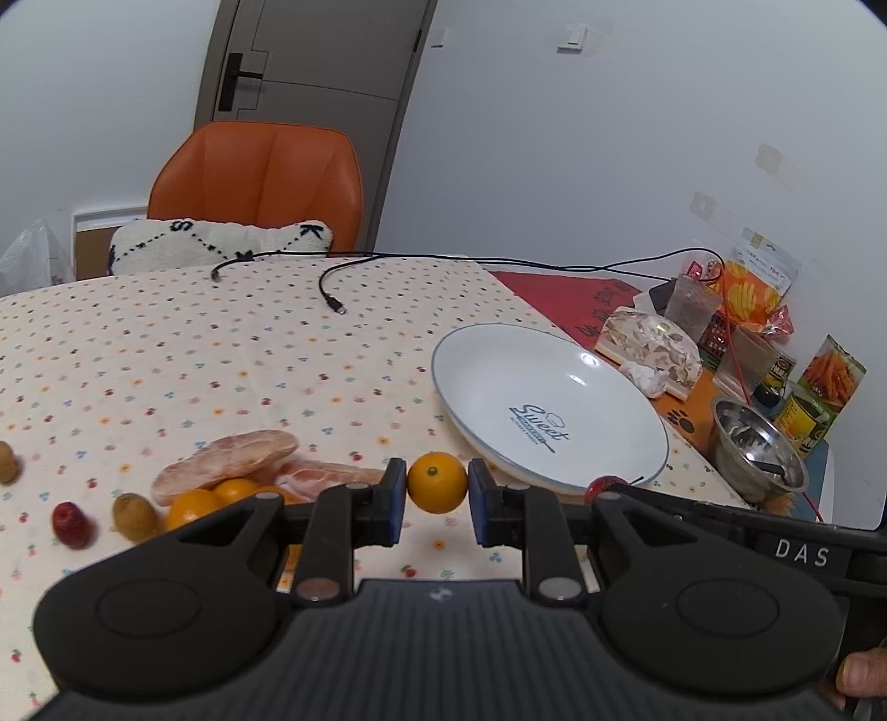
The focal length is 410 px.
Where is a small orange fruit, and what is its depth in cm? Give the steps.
Position in the image: (436, 479)
Edge pixels: (437, 452), (437, 513)
Apparent size = 513 − 452 = 61 px
Actual size ≈ 2.3 cm
Depth = focal length × actual size / apparent size = 410 × 2.3 / 61 = 15.5 cm
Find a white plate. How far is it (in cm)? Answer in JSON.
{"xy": [543, 409], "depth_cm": 35.2}
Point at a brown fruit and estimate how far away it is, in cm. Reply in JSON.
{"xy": [133, 514], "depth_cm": 15.5}
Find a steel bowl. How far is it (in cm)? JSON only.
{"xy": [743, 436], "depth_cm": 37.8}
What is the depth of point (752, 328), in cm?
62.0
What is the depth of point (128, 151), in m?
1.023
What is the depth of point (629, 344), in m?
0.475
